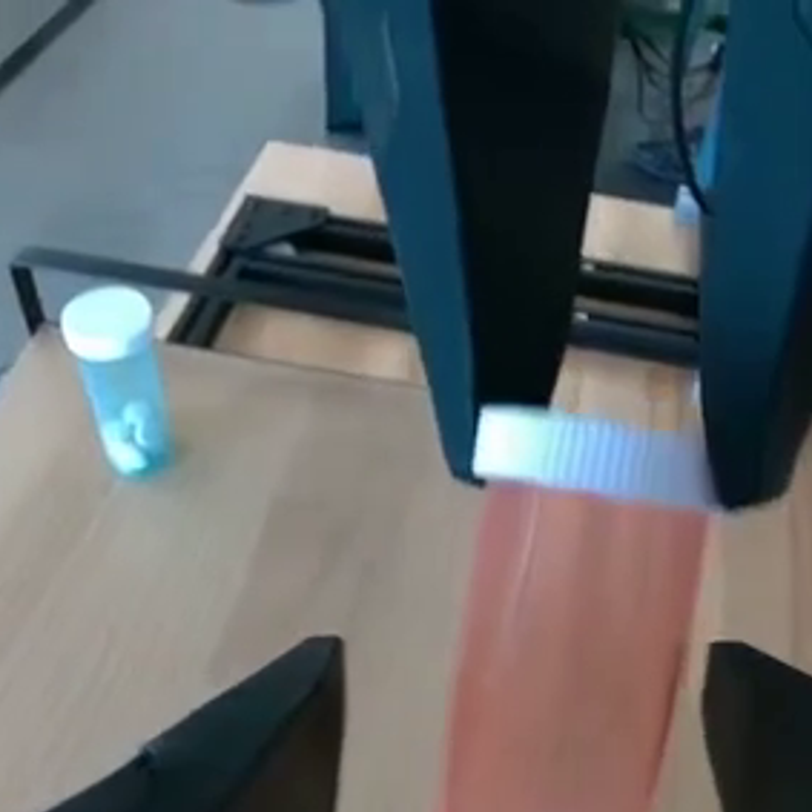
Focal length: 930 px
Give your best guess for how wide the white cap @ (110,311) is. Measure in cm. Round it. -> 3
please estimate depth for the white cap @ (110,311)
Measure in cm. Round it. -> 28
